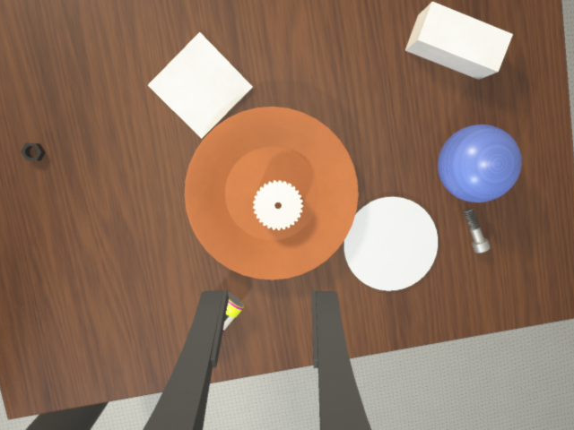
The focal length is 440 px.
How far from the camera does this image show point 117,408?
131.4 centimetres

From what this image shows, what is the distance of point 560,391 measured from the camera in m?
1.37

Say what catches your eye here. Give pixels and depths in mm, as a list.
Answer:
- nut (27, 152): 410 mm
- ball (479, 163): 366 mm
- bolt (476, 232): 430 mm
- coaster (391, 244): 436 mm
- plate (259, 161): 421 mm
- gear (278, 212): 404 mm

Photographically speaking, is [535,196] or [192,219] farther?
[535,196]

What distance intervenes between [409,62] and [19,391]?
50.4 centimetres

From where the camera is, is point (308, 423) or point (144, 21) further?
point (308, 423)

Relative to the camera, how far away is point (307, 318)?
0.45 meters

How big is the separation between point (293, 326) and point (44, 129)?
1.003 feet

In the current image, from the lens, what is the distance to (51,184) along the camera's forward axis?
1.374 ft

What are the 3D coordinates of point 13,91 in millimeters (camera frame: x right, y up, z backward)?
(-253, 114, -407)

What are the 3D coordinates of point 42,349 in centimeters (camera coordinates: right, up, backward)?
(-24.2, -13.4, -43.7)

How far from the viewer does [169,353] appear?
0.44 meters

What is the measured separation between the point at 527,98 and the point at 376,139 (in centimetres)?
15.7

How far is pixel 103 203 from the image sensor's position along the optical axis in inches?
16.65

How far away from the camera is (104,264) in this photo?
43.0 cm

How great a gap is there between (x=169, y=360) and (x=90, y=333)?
0.272 feet

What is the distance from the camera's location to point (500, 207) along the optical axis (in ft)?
1.45
